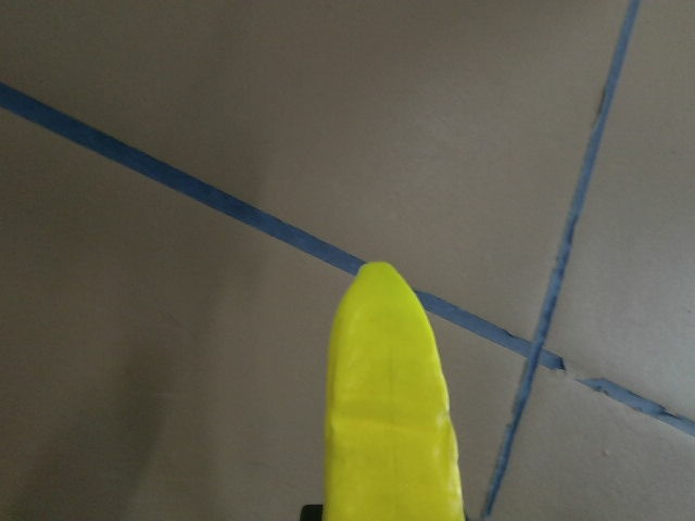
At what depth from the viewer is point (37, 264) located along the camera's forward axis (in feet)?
0.75

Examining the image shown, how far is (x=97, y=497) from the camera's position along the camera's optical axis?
232 mm

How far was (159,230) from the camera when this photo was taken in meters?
0.25

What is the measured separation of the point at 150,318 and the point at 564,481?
0.907ft

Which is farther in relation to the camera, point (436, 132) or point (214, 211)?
point (436, 132)

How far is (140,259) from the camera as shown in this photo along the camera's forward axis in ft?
0.80

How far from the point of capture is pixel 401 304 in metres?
0.15

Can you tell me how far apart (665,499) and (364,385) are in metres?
0.34

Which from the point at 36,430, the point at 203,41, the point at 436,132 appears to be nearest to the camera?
the point at 36,430

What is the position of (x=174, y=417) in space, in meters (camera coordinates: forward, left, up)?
(0.246, 0.085, -0.075)

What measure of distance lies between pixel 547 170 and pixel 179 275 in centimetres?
24.2

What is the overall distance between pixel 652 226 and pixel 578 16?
15.9cm

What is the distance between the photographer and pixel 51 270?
0.23 metres

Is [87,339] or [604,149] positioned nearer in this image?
[87,339]

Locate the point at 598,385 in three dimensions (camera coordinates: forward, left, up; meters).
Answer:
(0.343, -0.171, -0.084)

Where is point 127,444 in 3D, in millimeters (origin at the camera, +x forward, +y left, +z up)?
(238, 104, -86)

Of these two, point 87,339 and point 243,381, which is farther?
point 243,381

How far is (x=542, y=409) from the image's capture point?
0.33m

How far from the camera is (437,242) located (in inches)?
11.92

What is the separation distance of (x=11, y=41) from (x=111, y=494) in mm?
213

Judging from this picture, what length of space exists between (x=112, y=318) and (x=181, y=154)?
0.283ft

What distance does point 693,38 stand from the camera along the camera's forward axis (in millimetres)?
397

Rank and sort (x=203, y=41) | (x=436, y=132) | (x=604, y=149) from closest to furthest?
(x=203, y=41), (x=436, y=132), (x=604, y=149)
